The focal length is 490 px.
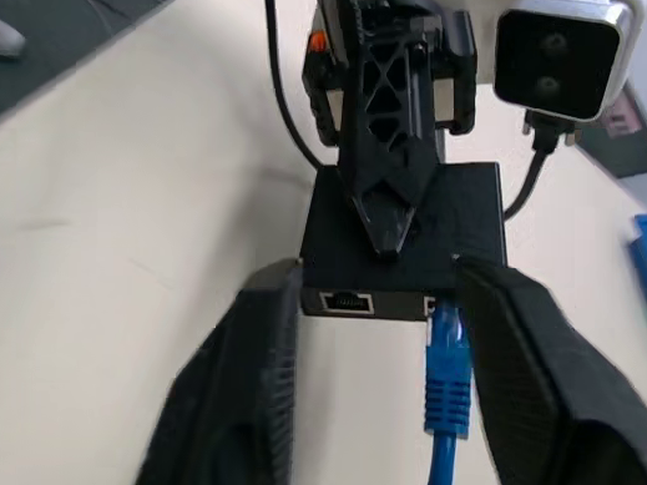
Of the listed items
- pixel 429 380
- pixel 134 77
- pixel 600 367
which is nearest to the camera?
pixel 600 367

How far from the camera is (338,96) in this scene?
0.176 meters

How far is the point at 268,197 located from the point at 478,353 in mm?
212

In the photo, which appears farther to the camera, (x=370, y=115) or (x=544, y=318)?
(x=370, y=115)

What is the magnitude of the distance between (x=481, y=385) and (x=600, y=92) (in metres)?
0.139

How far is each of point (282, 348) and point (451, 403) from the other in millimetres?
75

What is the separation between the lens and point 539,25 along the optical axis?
6.52 inches

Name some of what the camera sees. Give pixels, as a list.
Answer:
- blue Ethernet cable [446, 367]

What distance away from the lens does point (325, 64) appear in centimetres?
17.0

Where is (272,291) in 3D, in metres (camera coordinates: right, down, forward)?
(-0.008, 0.008, 0.079)

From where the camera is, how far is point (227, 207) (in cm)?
26.0

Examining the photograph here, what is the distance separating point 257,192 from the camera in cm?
28.0

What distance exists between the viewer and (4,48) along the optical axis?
1.000m

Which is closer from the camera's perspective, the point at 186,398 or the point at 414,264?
the point at 186,398

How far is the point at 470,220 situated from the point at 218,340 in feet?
0.300

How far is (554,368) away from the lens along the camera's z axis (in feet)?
0.206

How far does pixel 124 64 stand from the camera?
269 mm

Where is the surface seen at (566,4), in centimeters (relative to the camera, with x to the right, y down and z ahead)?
(8.2, -8.0, 16.1)
